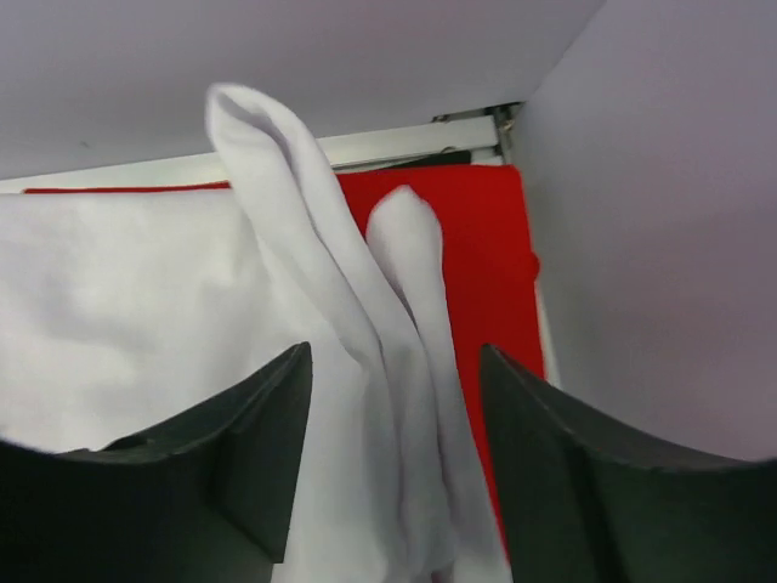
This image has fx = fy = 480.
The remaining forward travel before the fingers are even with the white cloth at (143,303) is 6.0 cm.
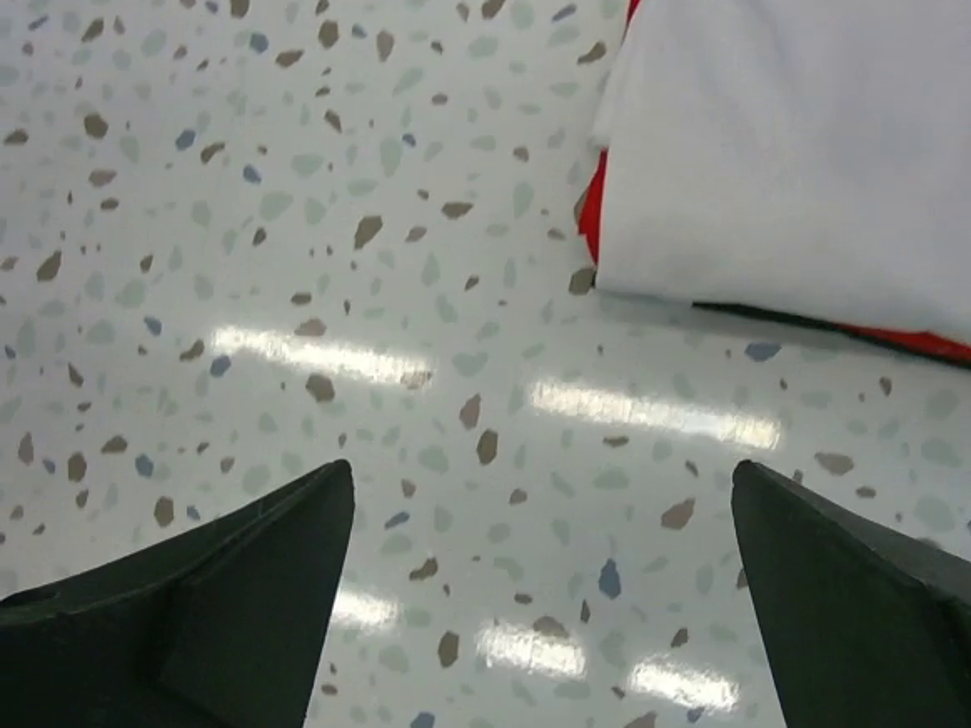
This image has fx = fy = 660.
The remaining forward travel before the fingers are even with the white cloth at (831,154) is 19.6 cm.
